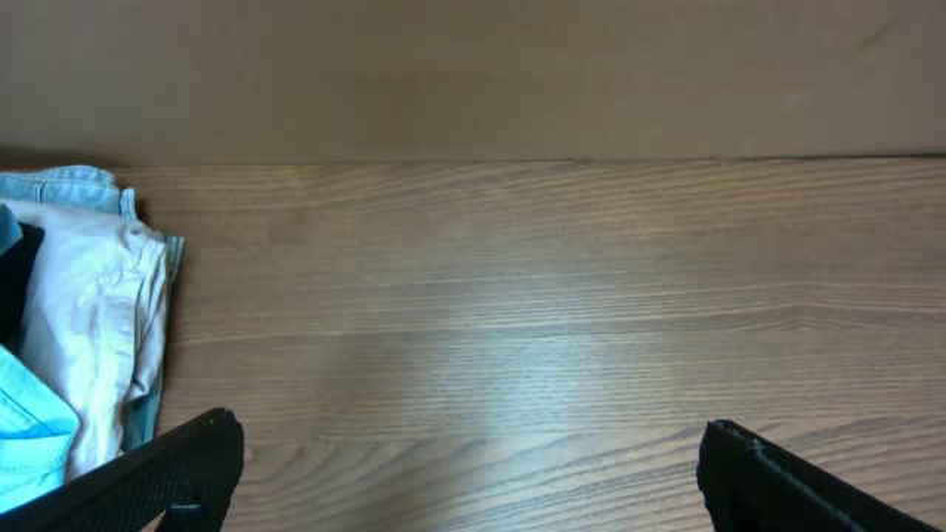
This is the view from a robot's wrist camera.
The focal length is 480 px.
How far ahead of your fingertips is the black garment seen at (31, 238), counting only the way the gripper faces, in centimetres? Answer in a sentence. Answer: To be level with the black garment seen at (31, 238), the gripper must still advance 23.6 cm.
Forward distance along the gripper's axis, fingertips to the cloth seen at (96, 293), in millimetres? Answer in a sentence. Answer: In the gripper's forward direction, the gap from the tips to the cloth seen at (96, 293) measures 214 mm.
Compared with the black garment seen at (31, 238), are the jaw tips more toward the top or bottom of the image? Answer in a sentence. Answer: The jaw tips are nearer the bottom of the image than the black garment seen at (31, 238).
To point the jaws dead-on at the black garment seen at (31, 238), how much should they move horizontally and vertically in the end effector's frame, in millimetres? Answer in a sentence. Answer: Aligning the claw with the black garment seen at (31, 238) in the gripper frame takes 310 mm to the left and 57 mm down.
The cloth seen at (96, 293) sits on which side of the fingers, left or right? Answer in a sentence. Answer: The side of the gripper that the cloth seen at (96, 293) is on is the left.
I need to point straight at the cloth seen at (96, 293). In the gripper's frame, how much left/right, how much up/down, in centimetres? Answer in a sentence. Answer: The sideways and vertical offset from the gripper's axis to the cloth seen at (96, 293) is 25.9 cm to the left and 8.8 cm down.
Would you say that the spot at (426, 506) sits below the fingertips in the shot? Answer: Yes.
